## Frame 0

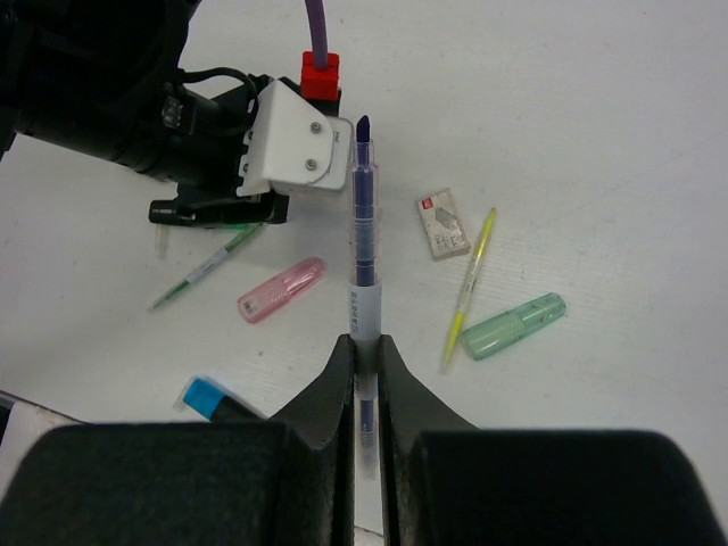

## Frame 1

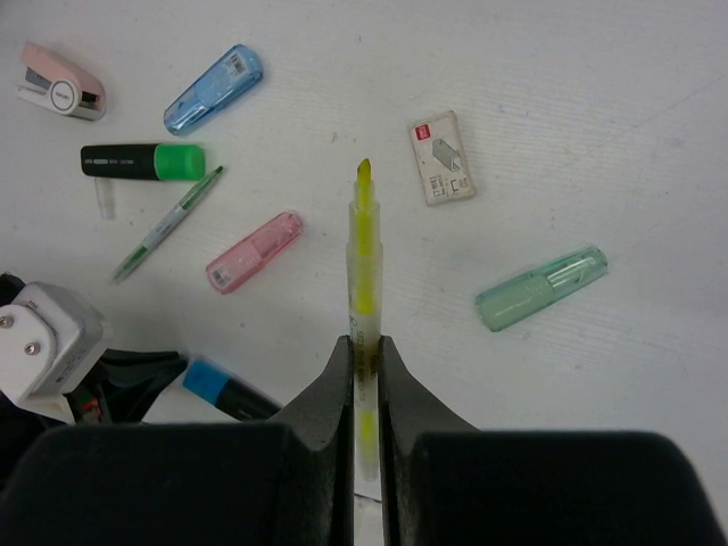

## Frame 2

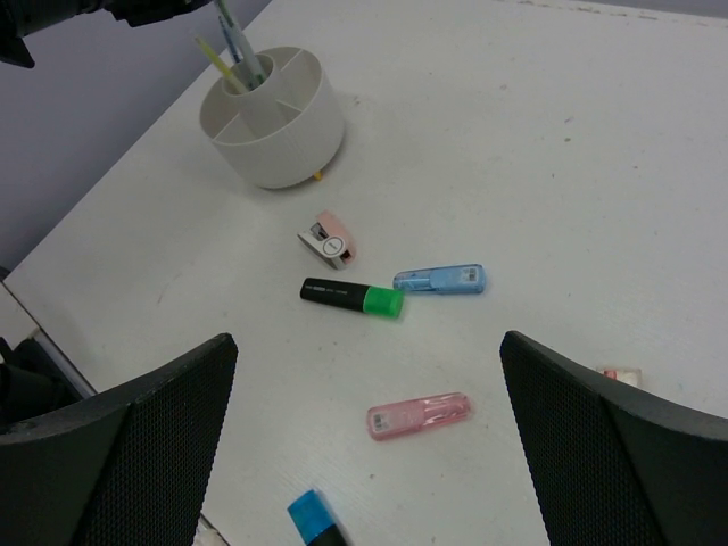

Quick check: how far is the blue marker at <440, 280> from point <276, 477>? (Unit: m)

roughly 0.224 m

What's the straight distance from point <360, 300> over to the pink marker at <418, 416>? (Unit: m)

roughly 0.119 m

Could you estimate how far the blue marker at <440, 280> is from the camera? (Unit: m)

roughly 0.409 m

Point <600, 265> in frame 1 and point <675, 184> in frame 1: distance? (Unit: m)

roughly 0.065 m

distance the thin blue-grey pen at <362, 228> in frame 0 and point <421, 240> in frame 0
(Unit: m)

roughly 0.279 m

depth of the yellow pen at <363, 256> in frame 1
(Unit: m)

roughly 0.117 m

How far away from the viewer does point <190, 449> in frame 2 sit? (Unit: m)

roughly 0.113 m

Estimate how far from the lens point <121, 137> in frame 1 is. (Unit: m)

roughly 0.349 m

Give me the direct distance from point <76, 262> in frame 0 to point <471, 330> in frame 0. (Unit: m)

roughly 0.404 m

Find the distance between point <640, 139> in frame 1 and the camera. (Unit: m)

roughly 0.267 m

